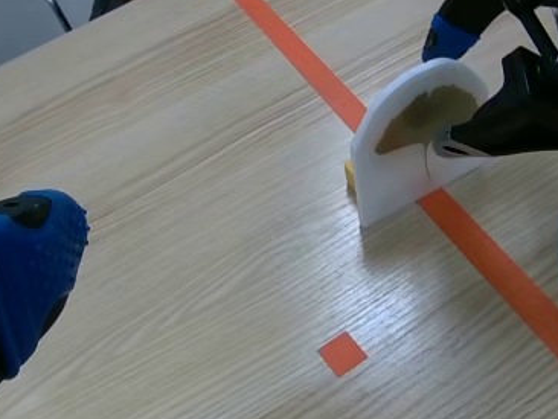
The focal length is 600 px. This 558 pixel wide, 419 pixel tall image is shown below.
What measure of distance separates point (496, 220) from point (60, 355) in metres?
0.269

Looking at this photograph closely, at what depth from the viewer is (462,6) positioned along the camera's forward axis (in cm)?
28.5

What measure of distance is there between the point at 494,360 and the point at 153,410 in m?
0.184

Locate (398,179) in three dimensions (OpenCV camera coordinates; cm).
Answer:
(6.8, -1.8, 34.3)

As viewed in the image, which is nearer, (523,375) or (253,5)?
(523,375)

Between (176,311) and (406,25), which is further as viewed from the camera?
(406,25)

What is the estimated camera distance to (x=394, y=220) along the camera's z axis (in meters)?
0.363

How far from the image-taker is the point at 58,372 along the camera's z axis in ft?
1.155

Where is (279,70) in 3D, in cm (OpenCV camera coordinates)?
(0.1, -10.4, 44.5)

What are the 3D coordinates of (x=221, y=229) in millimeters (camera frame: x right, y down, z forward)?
(-36, 12, 383)

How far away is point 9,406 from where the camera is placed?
1.136 ft

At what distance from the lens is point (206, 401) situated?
32.7 cm

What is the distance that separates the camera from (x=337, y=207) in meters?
0.375

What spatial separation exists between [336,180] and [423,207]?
2.27 inches

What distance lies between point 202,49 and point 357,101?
13.9cm

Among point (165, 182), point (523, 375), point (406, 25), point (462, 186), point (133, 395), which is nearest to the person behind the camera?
point (523, 375)

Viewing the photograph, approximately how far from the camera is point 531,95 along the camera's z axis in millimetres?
243

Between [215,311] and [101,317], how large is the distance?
0.072 meters

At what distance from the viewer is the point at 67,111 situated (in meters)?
0.465

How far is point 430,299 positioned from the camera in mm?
333

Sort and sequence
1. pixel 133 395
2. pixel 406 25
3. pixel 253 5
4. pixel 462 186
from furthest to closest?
pixel 253 5 > pixel 406 25 > pixel 462 186 > pixel 133 395

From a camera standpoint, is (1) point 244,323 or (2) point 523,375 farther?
(1) point 244,323

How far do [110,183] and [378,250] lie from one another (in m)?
0.193
